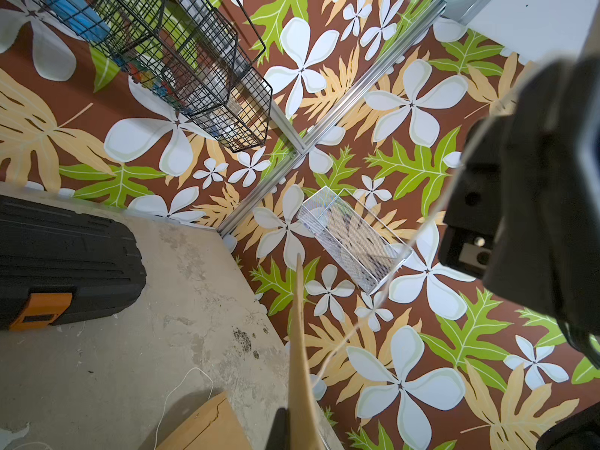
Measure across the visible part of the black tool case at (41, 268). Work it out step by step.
Actual span ~ 13.7 cm
Edge pixels: (41, 204), (41, 326)
Apparent span = 326 - 204 = 122 px
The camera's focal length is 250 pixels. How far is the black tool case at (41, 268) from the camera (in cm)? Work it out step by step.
Depth = focal length * actual span / apparent span = 250 * 13.7 / 122 = 28.1 cm
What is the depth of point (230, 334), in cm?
52.8
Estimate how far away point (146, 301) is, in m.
0.418
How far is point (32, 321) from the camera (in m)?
0.265
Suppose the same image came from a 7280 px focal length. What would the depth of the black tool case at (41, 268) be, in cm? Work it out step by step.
Depth = focal length * actual span / apparent span = 7280 * 13.7 / 122 = 817.5 cm
